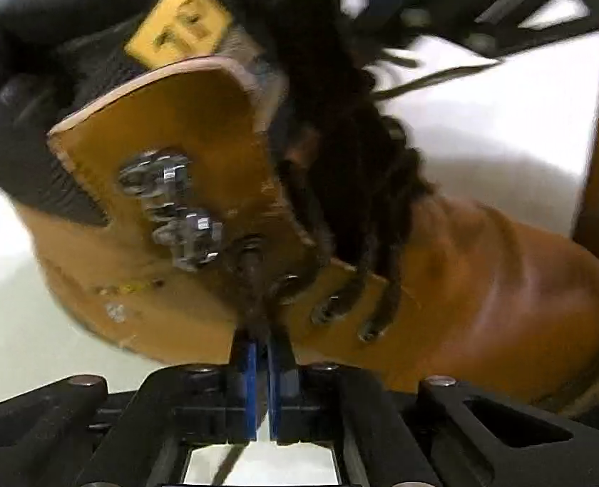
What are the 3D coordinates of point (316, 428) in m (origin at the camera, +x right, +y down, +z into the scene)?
(0.004, 0.036, 0.100)

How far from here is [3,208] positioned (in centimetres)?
29.7

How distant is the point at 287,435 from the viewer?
10.0cm

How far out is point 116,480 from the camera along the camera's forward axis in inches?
2.46

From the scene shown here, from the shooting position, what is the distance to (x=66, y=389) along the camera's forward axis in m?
0.086

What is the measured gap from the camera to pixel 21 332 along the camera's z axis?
0.863ft

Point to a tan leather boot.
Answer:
(470,270)

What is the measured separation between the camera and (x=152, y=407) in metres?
0.085

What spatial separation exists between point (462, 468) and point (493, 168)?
11.22 inches

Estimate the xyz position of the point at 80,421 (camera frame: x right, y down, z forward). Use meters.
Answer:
(-0.035, 0.030, 0.079)

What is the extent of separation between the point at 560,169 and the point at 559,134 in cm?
3.1

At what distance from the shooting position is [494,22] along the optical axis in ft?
0.542

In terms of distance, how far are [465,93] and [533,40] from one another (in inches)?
7.97

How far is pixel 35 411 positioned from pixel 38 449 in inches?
0.56

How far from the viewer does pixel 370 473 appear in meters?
0.067

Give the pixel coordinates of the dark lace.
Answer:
[252, 306]
